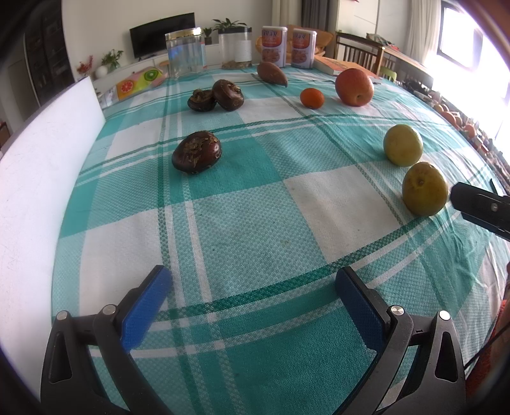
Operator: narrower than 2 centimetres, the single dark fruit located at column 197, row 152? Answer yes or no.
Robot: no
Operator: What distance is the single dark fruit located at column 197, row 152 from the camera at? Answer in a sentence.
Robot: The single dark fruit located at column 197, row 152 lies at roughly 149 millimetres from the camera.
